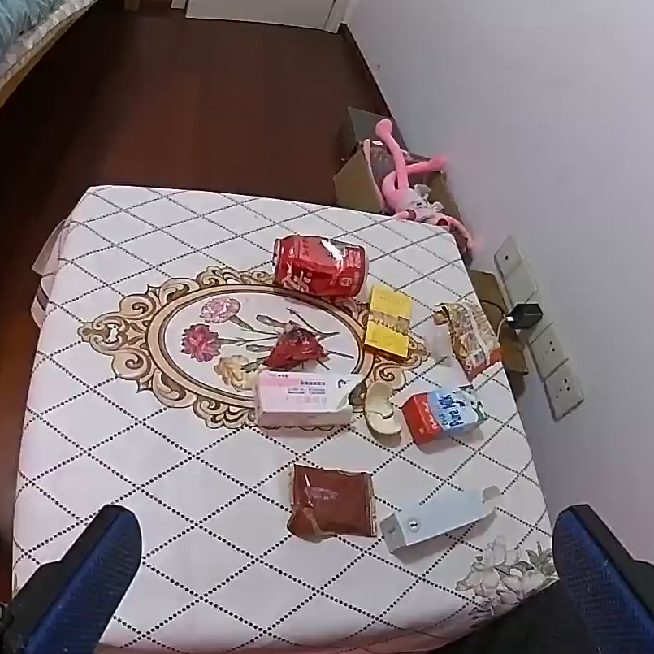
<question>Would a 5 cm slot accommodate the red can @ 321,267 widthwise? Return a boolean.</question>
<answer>False</answer>
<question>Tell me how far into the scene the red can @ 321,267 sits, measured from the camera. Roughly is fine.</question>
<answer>About 57 cm.</answer>
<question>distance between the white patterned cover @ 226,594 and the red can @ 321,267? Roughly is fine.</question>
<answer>About 37 cm.</answer>
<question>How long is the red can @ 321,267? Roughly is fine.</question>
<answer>About 11 cm.</answer>
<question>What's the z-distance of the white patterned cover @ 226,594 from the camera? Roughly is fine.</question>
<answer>About 39 cm.</answer>
